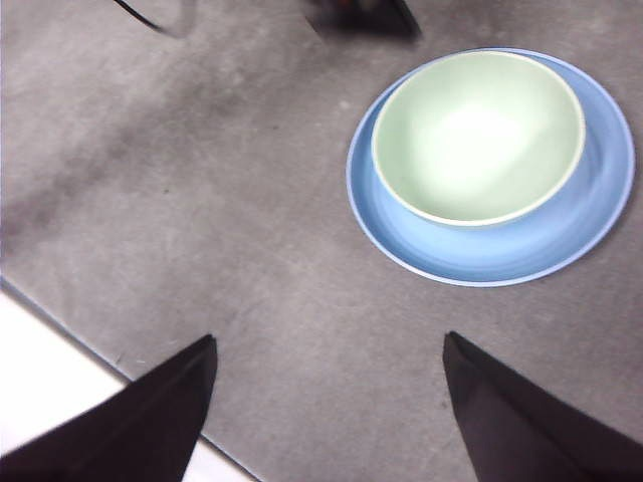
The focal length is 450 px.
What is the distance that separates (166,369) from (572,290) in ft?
0.954

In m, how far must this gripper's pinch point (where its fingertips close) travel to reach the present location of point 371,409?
0.215

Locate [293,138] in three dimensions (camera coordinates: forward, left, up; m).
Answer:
(0.422, 0.033, 0.095)

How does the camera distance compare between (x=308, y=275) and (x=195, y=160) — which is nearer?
(x=308, y=275)

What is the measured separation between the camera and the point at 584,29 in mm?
384

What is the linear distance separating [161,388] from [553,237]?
30.0 centimetres

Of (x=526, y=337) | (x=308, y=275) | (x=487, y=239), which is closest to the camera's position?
(x=526, y=337)

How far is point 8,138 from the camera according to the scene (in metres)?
0.536

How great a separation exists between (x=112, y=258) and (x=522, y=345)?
0.360 m

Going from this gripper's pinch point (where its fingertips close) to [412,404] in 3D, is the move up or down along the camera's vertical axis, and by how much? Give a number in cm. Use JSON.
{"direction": "down", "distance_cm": 8.3}

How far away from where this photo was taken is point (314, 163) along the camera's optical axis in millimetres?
406

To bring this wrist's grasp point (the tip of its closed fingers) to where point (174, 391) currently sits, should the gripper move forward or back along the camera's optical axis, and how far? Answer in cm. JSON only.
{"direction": "back", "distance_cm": 2.8}

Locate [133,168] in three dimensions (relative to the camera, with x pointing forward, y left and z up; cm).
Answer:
(46.3, 20.0, 7.3)

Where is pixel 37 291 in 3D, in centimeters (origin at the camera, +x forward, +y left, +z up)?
(43.8, 28.1, -5.0)

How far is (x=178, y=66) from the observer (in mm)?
502

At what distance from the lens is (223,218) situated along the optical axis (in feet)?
1.346

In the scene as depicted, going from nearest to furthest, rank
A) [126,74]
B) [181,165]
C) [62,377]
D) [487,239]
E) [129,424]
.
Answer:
[129,424]
[487,239]
[62,377]
[181,165]
[126,74]

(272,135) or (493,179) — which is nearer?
(493,179)

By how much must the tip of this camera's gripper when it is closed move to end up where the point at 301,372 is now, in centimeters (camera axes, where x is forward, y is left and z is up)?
(21.7, 2.2, -7.0)

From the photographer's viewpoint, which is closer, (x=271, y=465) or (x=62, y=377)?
(x=271, y=465)

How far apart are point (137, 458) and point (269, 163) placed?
0.355 meters

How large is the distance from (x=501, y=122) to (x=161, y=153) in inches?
12.72

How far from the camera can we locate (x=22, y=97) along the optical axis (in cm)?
55.7

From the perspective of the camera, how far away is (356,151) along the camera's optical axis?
1.229 feet

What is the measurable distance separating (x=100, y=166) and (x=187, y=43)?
0.168 meters

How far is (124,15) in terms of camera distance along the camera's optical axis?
563 mm

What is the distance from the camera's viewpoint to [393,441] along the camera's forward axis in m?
0.306
